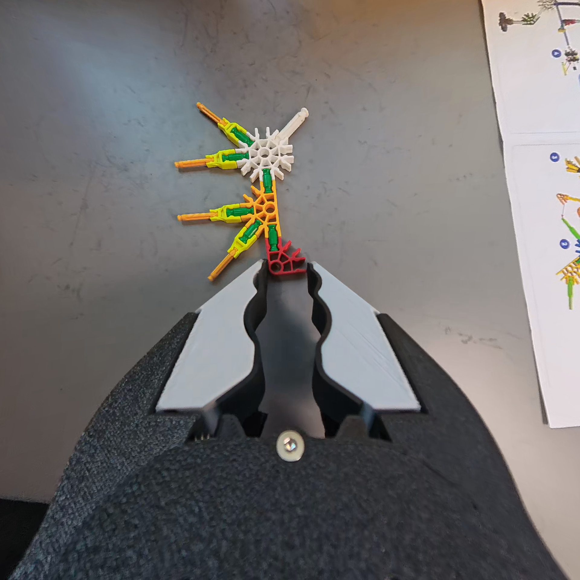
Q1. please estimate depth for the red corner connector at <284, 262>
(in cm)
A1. The red corner connector at <284, 262> sits about 14.9cm away.

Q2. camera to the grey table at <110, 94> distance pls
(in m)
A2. The depth is 0.167m.

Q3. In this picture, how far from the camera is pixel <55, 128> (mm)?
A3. It's roughly 162mm from the lens.

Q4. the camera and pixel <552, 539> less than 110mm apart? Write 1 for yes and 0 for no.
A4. 0

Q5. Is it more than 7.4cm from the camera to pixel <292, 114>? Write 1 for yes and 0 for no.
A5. 1

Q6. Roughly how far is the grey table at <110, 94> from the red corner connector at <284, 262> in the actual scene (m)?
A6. About 0.168m.

